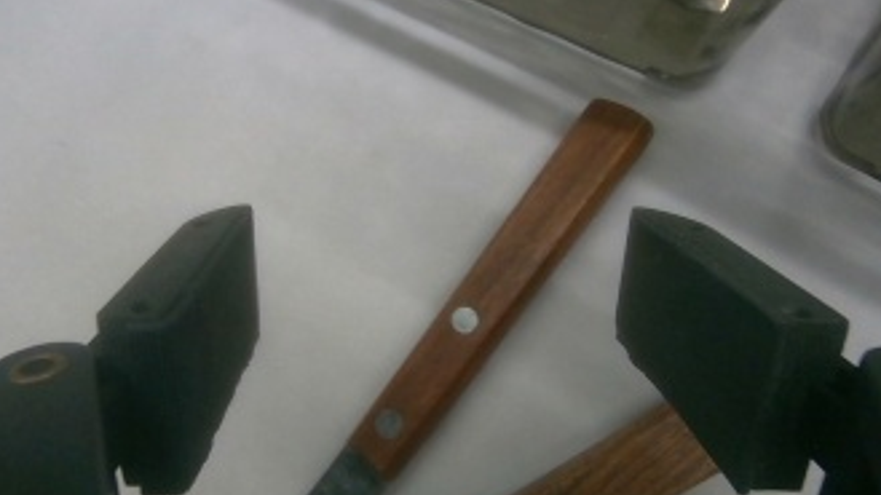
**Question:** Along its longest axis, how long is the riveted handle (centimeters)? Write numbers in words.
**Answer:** Ten centimetres

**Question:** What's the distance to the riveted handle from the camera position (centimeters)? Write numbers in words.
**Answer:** Thirteen centimetres

